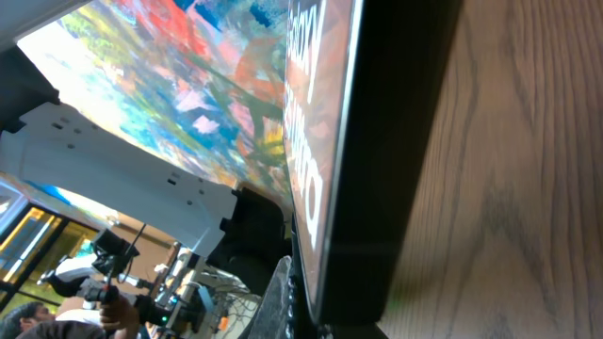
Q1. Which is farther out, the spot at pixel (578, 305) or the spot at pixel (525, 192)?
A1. spot at pixel (525, 192)

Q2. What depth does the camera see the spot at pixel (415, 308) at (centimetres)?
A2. 26.9

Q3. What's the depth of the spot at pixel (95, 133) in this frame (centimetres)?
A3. 27.6

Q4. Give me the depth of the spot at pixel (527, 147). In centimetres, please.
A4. 24.8

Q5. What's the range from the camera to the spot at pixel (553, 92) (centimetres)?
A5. 25.0

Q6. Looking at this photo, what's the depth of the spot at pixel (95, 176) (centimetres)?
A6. 26.4

